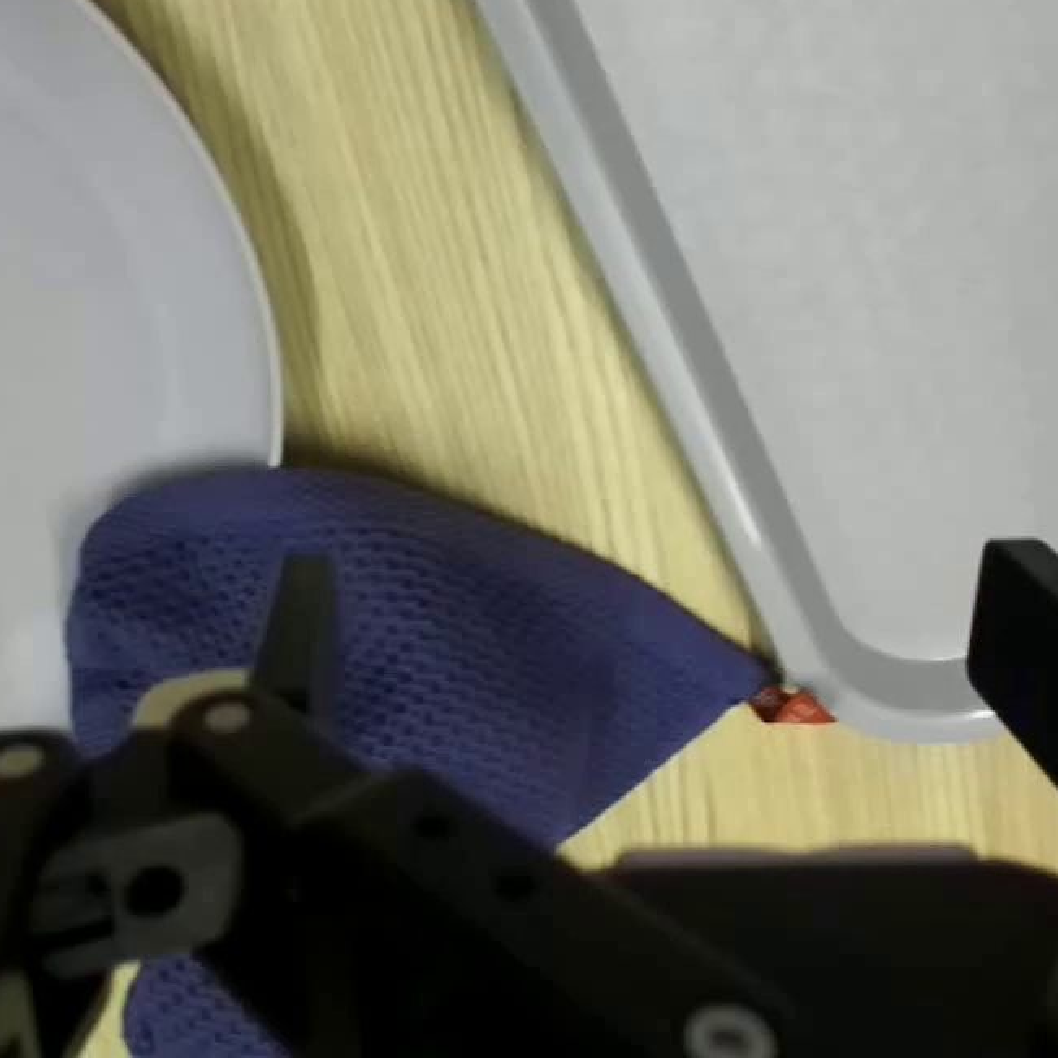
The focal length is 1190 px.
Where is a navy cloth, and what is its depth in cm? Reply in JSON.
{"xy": [533, 678], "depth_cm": 31.9}
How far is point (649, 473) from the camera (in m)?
0.337
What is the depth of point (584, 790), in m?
0.353
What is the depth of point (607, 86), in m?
0.284
